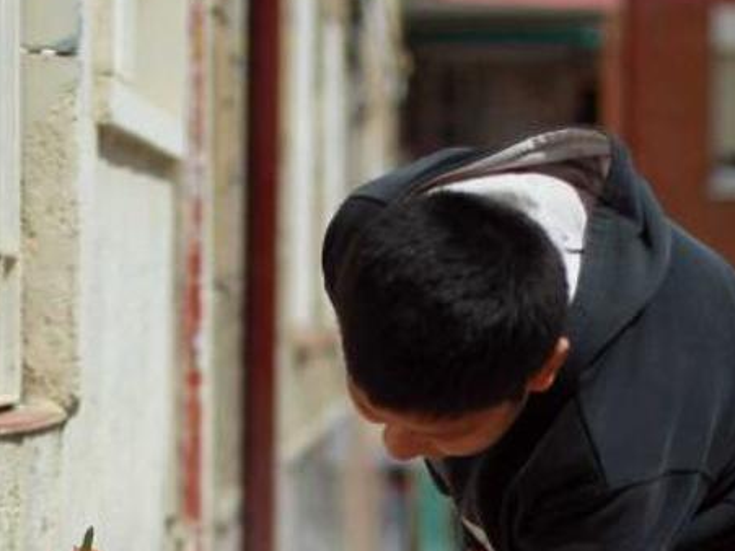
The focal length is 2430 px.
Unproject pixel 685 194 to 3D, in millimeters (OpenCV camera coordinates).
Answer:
(3447, -876, 26462)

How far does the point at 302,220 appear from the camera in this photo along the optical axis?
10832mm

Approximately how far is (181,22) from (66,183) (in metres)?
1.48

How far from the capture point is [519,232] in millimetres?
2651

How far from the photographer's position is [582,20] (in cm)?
2668

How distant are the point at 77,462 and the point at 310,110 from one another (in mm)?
6951

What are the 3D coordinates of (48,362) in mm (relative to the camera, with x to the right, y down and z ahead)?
(-555, 152, 4204)

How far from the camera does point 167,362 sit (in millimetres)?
5629

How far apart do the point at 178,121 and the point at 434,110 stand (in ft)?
71.2

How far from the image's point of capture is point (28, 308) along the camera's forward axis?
4.19 metres

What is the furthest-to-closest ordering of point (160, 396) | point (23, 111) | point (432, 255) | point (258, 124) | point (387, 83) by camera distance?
point (387, 83)
point (258, 124)
point (160, 396)
point (23, 111)
point (432, 255)

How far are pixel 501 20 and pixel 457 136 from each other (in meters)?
1.39

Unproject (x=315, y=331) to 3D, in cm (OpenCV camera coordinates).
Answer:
(-25, 27, 1158)

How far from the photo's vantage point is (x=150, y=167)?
5258mm

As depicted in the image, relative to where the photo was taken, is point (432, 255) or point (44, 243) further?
point (44, 243)

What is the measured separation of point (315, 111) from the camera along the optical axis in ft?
37.9

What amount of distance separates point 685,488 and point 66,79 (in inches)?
67.6

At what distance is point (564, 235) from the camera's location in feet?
9.01

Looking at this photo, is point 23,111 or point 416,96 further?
point 416,96

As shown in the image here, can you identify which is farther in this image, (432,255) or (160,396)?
(160,396)

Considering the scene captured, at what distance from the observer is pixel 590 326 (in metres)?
2.76

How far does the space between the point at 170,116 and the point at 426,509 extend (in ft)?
61.1

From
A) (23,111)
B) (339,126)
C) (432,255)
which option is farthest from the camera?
(339,126)
